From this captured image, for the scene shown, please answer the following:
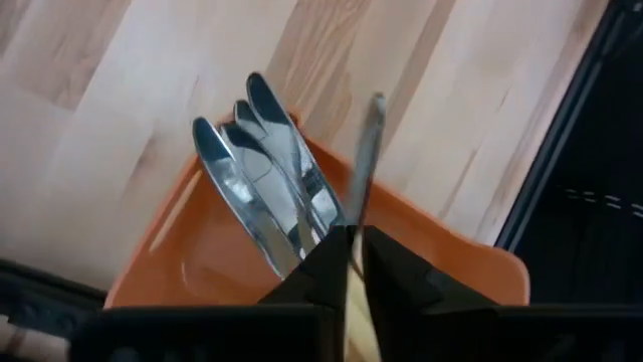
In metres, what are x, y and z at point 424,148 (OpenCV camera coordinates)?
(0.078, -0.028, 0.256)

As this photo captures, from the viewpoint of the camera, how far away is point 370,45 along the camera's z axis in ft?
0.78

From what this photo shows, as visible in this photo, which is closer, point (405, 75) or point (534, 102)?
point (405, 75)

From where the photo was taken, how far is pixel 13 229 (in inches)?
7.71

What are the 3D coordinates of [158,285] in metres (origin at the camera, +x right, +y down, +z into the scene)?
(-0.106, 0.064, 0.206)

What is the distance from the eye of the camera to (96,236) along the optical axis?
0.21 meters

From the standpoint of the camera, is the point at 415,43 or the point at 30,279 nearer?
the point at 30,279

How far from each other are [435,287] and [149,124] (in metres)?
0.21

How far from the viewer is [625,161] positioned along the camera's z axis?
0.999 feet

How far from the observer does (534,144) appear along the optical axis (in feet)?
0.92

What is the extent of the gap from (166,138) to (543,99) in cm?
30.1

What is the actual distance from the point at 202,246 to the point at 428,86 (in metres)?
0.20

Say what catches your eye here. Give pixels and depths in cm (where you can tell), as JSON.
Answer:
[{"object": "orange bin", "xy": [181, 250], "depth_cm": 21.8}, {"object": "thin knife blade", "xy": [364, 176]}]

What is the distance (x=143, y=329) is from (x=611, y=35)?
0.40 m

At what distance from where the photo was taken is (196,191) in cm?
21.6

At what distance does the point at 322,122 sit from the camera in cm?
23.4

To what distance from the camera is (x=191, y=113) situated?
0.21 metres

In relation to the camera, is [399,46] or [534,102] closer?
[399,46]
